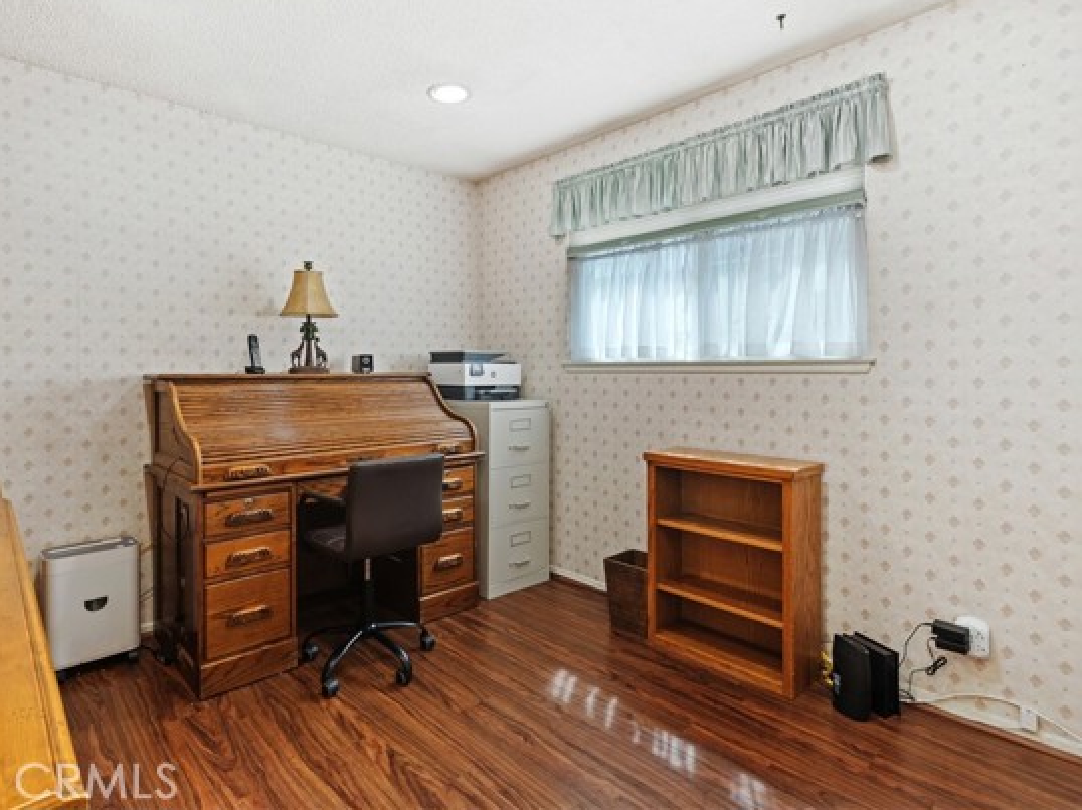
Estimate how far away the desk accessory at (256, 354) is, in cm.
270.0
